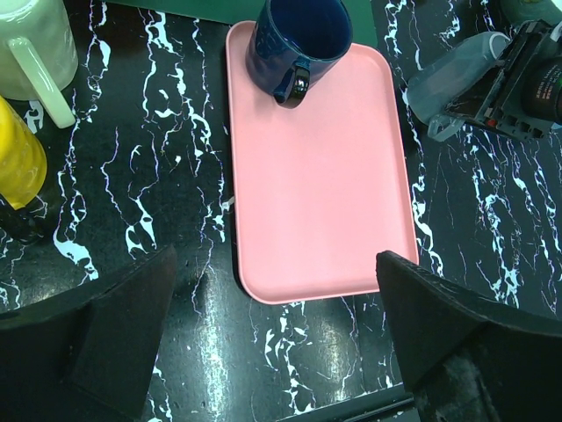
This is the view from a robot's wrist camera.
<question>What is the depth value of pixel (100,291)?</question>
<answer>The camera is 3.6 inches from pixel (100,291).</answer>
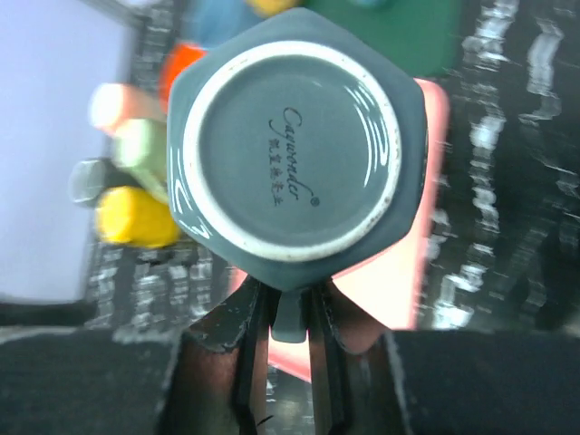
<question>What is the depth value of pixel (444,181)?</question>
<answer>The camera is 12.5 inches from pixel (444,181).</answer>
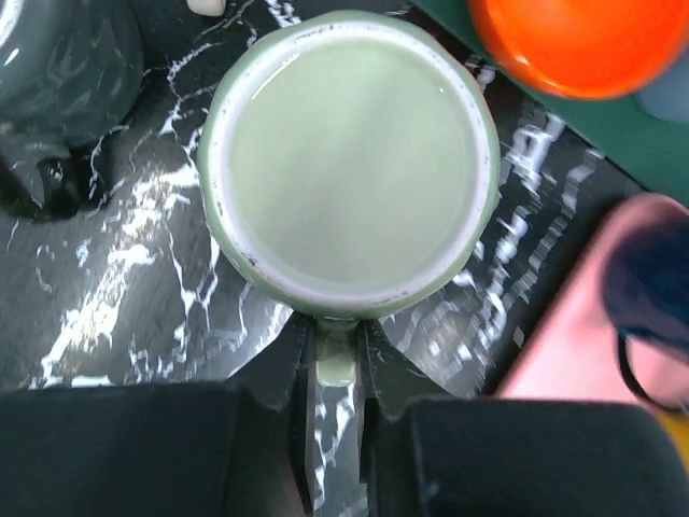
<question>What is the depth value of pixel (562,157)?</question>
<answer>The camera is 10.1 inches from pixel (562,157).</answer>
